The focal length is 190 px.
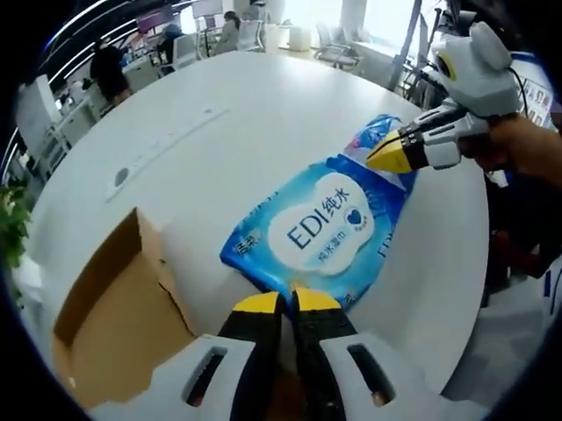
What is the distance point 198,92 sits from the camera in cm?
37.6

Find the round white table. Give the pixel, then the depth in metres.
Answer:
(263, 96), 0.344 metres

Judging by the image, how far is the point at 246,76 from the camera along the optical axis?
0.420 meters

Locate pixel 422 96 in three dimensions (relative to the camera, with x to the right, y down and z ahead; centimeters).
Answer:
(135.0, -112.8, 121.9)

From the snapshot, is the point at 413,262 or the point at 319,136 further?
the point at 319,136

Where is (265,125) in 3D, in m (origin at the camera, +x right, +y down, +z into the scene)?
(-0.037, -0.138, 0.286)

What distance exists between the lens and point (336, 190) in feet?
0.568

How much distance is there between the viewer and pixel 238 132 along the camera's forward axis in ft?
0.901

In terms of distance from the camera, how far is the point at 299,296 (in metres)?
0.097

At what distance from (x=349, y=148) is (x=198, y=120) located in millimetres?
279

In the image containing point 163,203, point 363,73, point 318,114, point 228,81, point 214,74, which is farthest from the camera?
point 363,73

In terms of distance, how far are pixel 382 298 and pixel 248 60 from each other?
31.84 inches

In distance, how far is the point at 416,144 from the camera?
12.2 centimetres

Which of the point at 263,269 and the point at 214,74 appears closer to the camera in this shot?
the point at 263,269

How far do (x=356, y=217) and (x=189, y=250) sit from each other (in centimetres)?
17.5

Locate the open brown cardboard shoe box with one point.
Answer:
[114,316]

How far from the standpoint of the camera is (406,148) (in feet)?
0.430

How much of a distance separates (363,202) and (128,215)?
0.243 m

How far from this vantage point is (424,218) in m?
0.206

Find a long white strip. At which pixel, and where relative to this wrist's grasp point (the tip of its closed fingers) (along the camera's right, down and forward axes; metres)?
(162, 149), offset (-0.215, -0.154, 0.134)
